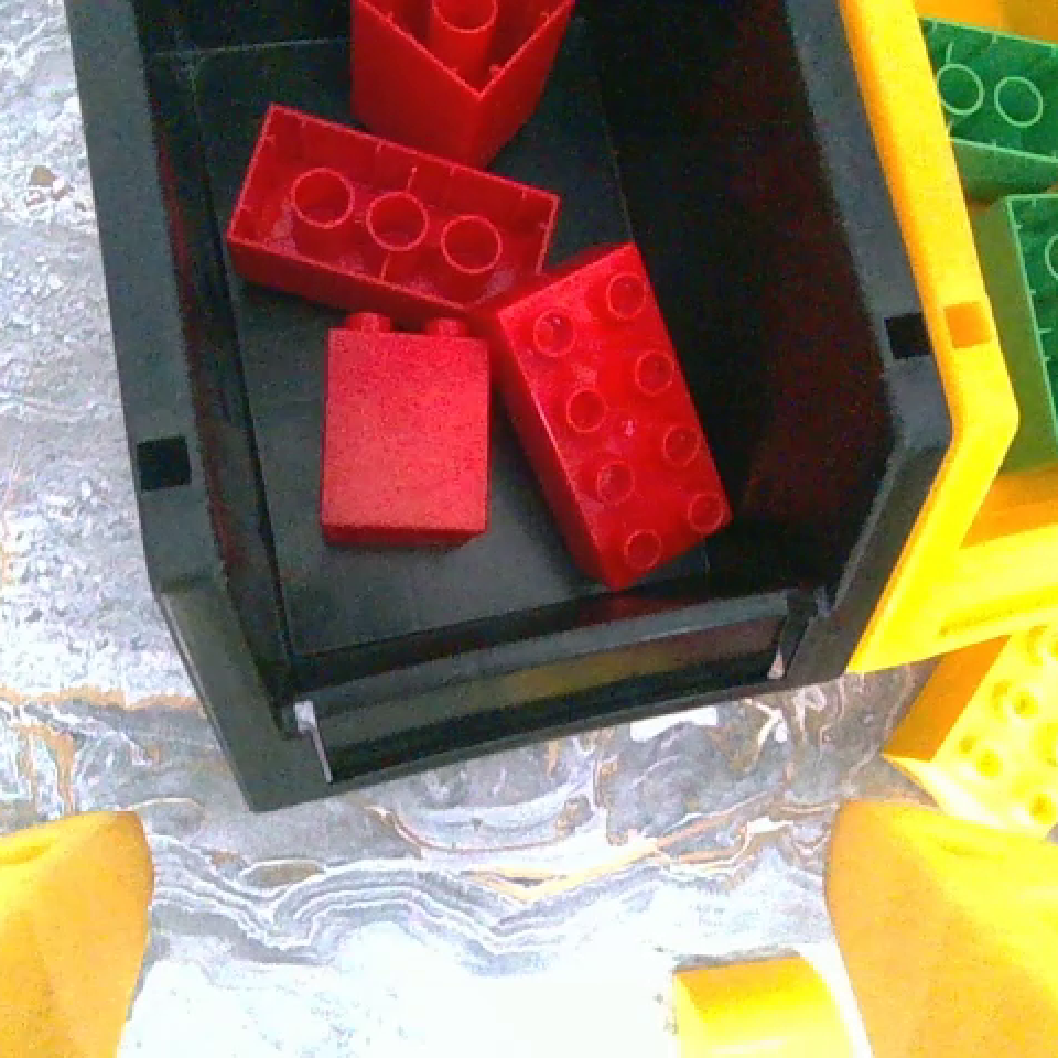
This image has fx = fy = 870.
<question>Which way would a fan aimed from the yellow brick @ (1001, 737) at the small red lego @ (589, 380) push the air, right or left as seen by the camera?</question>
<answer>left</answer>
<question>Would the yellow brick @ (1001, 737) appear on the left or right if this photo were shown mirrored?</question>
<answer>left</answer>
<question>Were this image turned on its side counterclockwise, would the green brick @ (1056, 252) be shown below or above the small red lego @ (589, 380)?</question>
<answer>above</answer>
